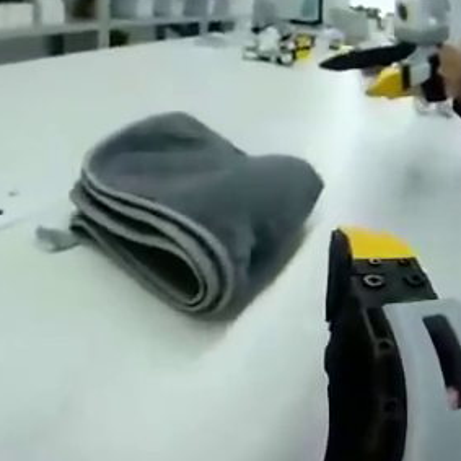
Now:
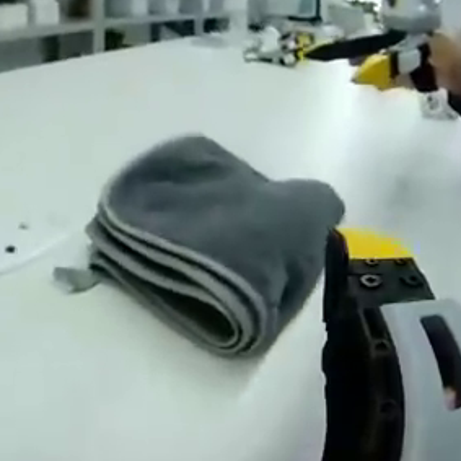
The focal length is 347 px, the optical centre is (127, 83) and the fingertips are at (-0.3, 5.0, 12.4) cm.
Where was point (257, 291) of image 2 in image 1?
[223, 245]
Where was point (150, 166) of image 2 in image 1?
[132, 137]
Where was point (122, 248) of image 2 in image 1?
[101, 207]
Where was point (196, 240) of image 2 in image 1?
[169, 198]
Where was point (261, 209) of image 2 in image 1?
[235, 176]
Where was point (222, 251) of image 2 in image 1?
[193, 208]
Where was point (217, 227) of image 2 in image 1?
[191, 189]
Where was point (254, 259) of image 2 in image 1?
[224, 217]
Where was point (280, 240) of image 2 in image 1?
[251, 202]
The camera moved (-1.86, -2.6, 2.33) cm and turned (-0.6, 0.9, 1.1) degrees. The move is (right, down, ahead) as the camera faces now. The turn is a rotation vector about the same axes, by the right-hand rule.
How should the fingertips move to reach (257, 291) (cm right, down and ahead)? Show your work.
Same point in image 1: (223, 245)
Lens distortion: too large to triangulate
Estimated depth ≈ 16.0 cm
Right of the camera ≈ 7.3 cm
Down from the camera ≈ 11.7 cm
From the fingertips = (right, down, depth) - fingertips = (7.3, 11.7, 16.0) - (-0.3, 5.0, 12.4) = (7.6, 6.7, 3.6) cm
If I closed now, would that point be between the fingertips? no
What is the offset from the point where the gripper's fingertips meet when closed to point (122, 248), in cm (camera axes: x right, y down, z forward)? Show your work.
Same point in image 1: (101, 207)
Lens distortion: too large to triangulate
Estimated depth ≈ 23.4 cm
Right of the camera ≈ -0.3 cm
Down from the camera ≈ 12.1 cm
From the fingertips = (right, down, depth) - fingertips = (-0.3, 12.1, 23.4) - (-0.3, 5.0, 12.4) = (0.0, 7.1, 11.0) cm
If I closed now, would that point be between the fingertips? no
